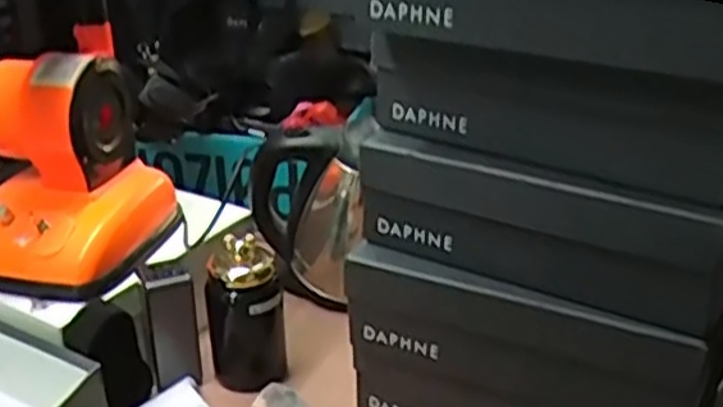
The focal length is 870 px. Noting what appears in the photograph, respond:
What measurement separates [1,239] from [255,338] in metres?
0.269

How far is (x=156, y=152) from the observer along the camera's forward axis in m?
1.154

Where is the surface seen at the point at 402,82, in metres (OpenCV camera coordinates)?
(0.032, -0.096, 0.703)

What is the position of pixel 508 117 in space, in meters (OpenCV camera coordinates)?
(0.110, -0.065, 0.664)

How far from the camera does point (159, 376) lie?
0.856 meters

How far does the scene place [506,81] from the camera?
0.639m

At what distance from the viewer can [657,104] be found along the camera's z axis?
592 millimetres

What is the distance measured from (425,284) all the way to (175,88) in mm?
527

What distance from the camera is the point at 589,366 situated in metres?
0.690

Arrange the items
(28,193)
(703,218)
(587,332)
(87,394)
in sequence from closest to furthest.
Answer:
1. (703,218)
2. (587,332)
3. (87,394)
4. (28,193)

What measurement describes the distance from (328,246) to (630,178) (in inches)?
15.04

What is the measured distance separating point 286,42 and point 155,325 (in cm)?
56.8

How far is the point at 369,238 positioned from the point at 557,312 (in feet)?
0.582

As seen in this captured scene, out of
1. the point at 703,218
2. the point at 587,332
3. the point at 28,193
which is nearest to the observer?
the point at 703,218

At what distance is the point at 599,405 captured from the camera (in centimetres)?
70.2

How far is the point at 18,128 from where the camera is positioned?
861mm

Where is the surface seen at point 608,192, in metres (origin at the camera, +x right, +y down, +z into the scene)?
(0.178, -0.008, 0.642)

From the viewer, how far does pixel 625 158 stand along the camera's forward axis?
0.695 meters

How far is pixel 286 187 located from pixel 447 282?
436 millimetres

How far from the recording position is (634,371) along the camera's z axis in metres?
0.681

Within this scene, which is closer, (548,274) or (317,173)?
(548,274)

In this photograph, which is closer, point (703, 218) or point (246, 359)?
point (703, 218)
